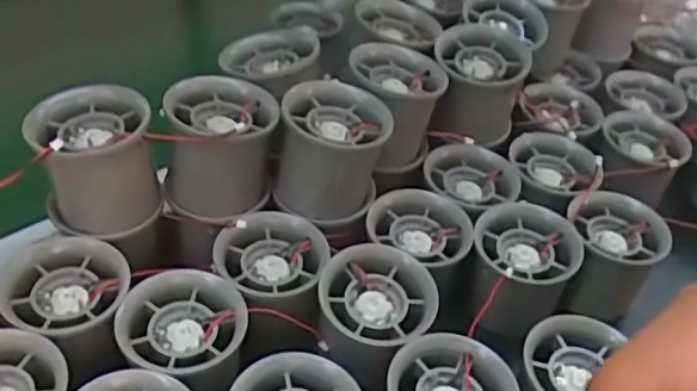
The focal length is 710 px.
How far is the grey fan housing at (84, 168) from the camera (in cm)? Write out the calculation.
Edge pixels: (90, 84), (90, 234)
Real span ≈ 7.3 cm
Apparent span = 234 - 84 = 150 px
Depth = focal length · real span / apparent span = 710 · 7.3 / 150 = 34.6 cm
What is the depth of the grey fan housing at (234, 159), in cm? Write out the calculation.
Edge pixels: (218, 75), (218, 218)
Real span ≈ 7.3 cm
Apparent span = 218 - 75 = 143 px
Depth = focal length · real span / apparent span = 710 · 7.3 / 143 = 36.2 cm
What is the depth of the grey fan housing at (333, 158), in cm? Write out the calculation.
Edge pixels: (333, 80), (333, 220)
Real span ≈ 7.4 cm
Apparent span = 220 - 80 = 140 px
Depth = focal length · real span / apparent span = 710 · 7.4 / 140 = 37.5 cm
